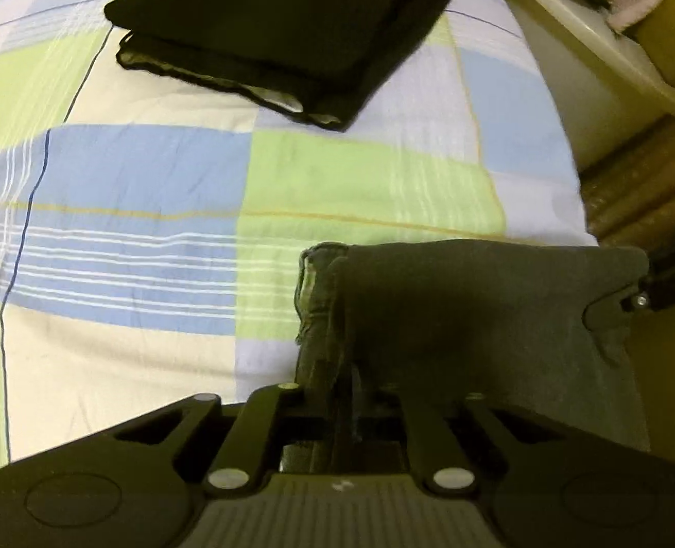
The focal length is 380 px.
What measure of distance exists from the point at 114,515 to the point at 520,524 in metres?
0.065

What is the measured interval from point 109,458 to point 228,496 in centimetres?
2.7

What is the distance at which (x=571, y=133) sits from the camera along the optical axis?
62.0 centimetres

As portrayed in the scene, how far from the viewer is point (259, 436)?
7.6 centimetres

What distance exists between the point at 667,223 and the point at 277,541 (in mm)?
825

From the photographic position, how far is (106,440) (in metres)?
0.065

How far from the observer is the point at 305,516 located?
52 mm

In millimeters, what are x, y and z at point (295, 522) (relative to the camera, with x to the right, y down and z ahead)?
(-7, 38, 50)

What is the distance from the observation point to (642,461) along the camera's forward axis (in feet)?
0.170

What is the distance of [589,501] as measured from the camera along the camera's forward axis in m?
0.046

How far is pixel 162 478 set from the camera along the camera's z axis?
2.25 inches

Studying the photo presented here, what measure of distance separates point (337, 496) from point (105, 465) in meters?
0.045

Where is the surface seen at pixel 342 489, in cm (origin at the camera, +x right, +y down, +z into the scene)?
(0.1, 3.7, 5.9)

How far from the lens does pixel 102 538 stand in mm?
40

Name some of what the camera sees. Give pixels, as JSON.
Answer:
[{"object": "grey garment", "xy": [479, 307]}]
